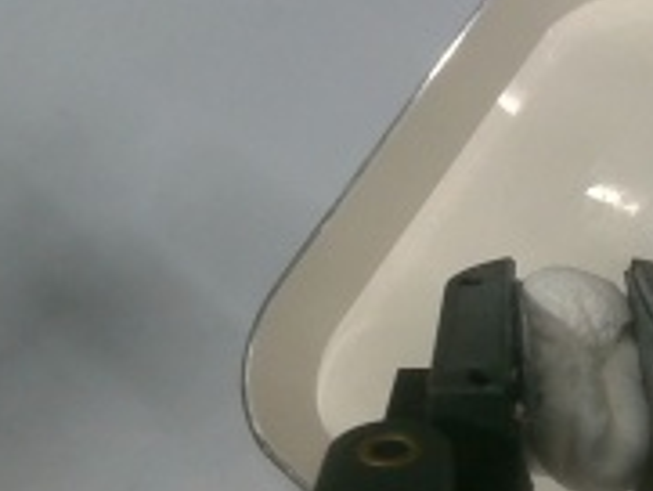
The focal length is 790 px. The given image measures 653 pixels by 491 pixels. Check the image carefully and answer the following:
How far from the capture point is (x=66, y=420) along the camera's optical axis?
240 mm

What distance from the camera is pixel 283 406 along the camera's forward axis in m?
0.180

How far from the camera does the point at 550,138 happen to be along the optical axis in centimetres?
18.6

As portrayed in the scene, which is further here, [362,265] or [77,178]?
[77,178]

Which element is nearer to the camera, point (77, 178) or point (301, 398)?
point (301, 398)

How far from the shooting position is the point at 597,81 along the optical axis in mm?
185

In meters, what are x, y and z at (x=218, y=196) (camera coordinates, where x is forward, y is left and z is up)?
(0.249, 0.031, 0.014)

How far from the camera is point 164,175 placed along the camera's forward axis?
10.64 inches

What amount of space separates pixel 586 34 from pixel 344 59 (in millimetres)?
80

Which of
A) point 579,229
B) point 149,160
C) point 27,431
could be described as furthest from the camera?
point 149,160

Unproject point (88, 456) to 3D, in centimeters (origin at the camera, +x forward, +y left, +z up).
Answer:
(22.8, 6.3, -5.8)

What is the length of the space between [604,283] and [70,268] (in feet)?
0.681

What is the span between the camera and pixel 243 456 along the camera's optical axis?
0.196 metres

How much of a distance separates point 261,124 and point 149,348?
75mm

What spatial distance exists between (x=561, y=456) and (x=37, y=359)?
0.681ft

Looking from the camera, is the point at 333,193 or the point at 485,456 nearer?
the point at 485,456

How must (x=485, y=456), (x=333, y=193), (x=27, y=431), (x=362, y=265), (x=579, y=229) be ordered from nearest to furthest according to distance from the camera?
(x=485, y=456), (x=579, y=229), (x=362, y=265), (x=333, y=193), (x=27, y=431)

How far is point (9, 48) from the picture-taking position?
0.379 metres

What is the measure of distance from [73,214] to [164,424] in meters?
0.100

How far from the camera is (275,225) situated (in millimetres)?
228

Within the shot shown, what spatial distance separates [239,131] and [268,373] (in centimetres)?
10.0

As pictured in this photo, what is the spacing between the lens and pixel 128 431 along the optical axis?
22.3 cm

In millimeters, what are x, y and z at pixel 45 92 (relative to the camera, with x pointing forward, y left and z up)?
(342, 107, 60)
